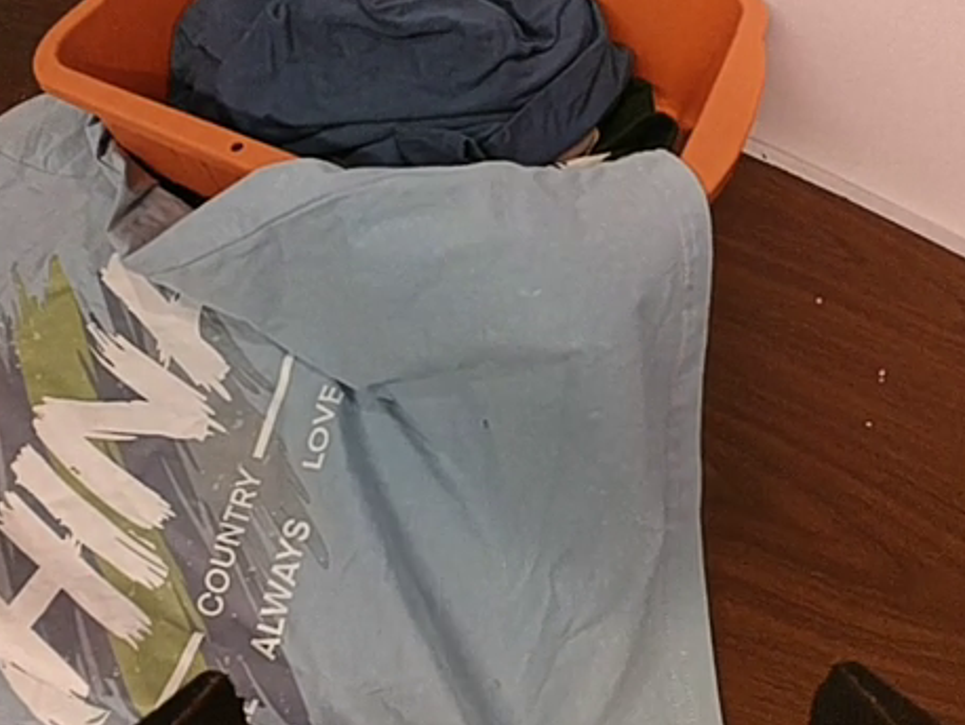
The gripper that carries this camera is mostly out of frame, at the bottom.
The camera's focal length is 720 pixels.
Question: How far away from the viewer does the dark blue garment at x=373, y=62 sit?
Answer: 37.8 centimetres

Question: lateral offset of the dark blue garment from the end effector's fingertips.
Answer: left: 8.4 centimetres

